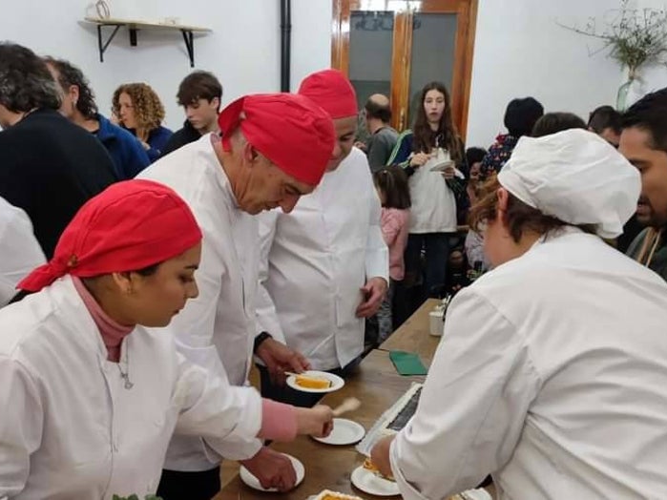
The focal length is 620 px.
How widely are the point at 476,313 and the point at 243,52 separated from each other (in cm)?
553

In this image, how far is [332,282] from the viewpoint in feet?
6.81

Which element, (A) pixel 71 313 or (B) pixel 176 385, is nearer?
(A) pixel 71 313

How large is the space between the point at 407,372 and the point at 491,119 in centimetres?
432

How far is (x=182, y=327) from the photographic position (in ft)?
4.52

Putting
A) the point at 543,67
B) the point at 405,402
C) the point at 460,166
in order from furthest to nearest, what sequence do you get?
the point at 543,67 → the point at 460,166 → the point at 405,402

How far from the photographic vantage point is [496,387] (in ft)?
3.40

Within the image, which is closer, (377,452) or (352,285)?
(377,452)

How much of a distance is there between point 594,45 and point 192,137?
3.76 meters

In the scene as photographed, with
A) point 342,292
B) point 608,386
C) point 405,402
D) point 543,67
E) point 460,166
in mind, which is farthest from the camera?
point 543,67

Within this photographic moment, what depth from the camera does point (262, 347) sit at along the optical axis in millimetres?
1829

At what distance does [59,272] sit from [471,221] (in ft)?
2.61

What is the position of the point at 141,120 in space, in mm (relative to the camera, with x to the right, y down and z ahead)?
(-1312, -884, 4260)

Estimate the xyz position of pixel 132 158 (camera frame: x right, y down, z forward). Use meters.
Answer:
(-1.04, -0.47, 3.23)

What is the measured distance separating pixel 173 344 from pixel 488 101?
5.10m

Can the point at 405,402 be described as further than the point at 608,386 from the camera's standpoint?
Yes

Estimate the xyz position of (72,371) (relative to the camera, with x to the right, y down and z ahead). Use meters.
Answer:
(-0.43, 0.20, 1.03)

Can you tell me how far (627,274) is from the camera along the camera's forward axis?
1068 millimetres

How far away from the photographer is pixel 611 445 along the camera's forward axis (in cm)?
99

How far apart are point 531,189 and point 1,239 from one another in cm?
127

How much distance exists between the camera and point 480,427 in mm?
1064

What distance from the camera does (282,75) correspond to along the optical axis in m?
6.42

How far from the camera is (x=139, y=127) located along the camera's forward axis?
4268mm
